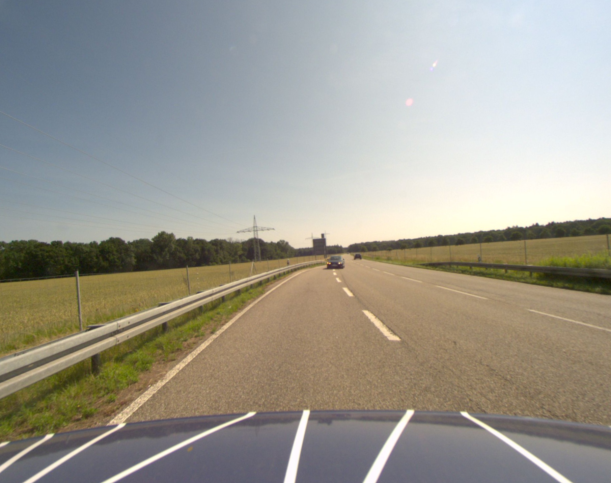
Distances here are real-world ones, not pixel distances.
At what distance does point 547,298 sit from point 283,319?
9015mm

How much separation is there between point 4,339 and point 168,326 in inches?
390

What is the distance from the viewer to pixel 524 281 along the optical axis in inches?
566

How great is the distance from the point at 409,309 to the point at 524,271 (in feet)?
32.9

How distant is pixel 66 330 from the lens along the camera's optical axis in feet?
41.7

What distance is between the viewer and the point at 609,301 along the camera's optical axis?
9435 mm

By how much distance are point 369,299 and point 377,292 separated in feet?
5.76

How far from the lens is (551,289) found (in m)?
12.5

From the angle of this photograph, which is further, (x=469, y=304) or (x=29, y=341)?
(x=29, y=341)

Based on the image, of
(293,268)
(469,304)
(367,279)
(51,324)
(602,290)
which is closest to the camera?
(469,304)

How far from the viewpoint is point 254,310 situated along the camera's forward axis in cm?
946

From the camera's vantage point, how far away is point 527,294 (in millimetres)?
11310

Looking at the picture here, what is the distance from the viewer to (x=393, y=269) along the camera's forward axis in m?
27.8

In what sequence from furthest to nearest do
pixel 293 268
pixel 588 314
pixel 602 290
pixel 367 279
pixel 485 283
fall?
1. pixel 293 268
2. pixel 367 279
3. pixel 485 283
4. pixel 602 290
5. pixel 588 314

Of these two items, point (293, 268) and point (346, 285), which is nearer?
point (346, 285)

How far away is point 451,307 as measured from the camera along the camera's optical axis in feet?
29.6

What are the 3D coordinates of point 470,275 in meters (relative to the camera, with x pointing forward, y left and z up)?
(19.38, -10.55, -2.16)

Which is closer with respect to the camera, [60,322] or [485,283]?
[60,322]

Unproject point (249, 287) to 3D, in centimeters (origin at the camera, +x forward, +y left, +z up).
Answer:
(1223, 222, -185)

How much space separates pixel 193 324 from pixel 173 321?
178 cm

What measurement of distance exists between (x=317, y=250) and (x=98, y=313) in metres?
48.8

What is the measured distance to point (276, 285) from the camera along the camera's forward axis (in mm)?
17300

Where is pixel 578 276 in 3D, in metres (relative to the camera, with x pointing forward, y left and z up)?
(12.06, -10.87, -1.38)
